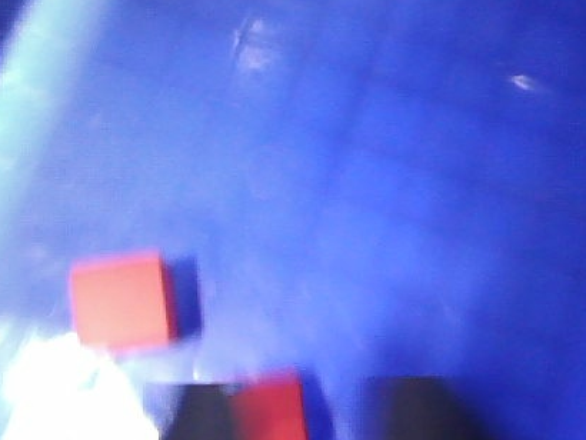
Q1. depth of the blue crate located at (x=535, y=173)
(in cm)
A1. It's roughly 34.6 centimetres from the lens.

Q2. Give the depth of point (x=87, y=326) relative to the camera. (in cm)
A2. About 28.1 centimetres from the camera.

Q3. What's the as-the-crow-flies distance from the blue crate located at (x=535, y=173) to point (x=372, y=210)? (in cm)
A3. That's roughly 8.3 centimetres.

Q4. I'm checking: point (x=96, y=207) further than 50 centimetres from the camera? Yes or no?
A4. No.

Q5. What depth does the camera see point (x=380, y=329) at? (in cm)
A5. About 32.3 centimetres from the camera.

Q6. Say the depth of point (x=426, y=319). (in cm)
A6. Depth: 32.5 centimetres.

Q7. If I'm looking through this camera, how far away is point (x=190, y=297)? (in cm)
A7. About 32.4 centimetres.

